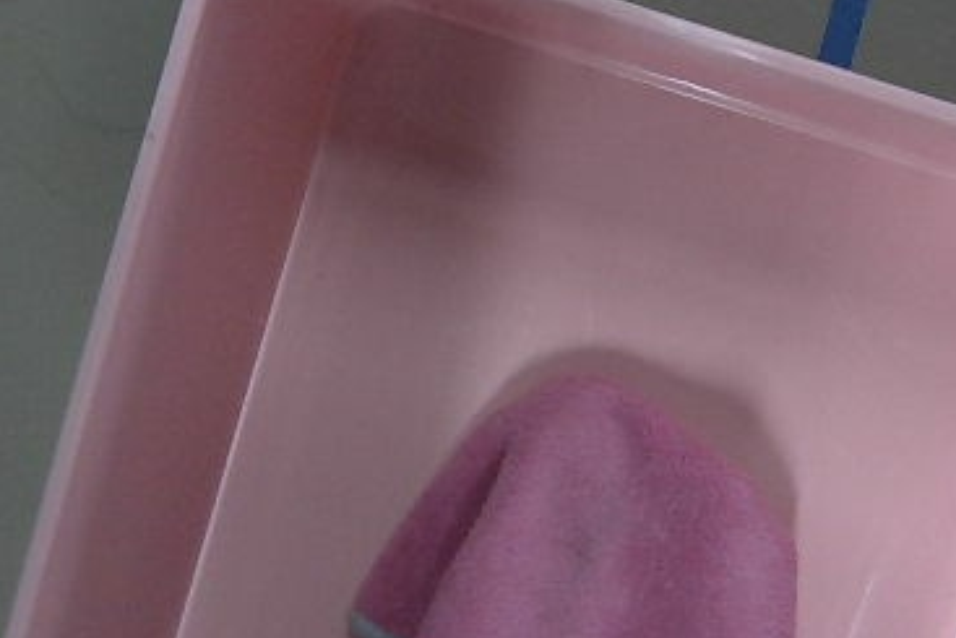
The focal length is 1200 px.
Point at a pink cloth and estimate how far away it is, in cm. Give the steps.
Position in the image: (590, 626)
Edges: (355, 604), (795, 604)
Size in pixels = 795 - 355 = 440 px
True size: about 12.8 cm
Depth = focal length * true size / size in pixels = 1200 * 12.8 / 440 = 34.9 cm
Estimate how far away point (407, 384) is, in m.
0.354
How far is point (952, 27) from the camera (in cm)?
34.8
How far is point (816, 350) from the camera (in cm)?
35.4
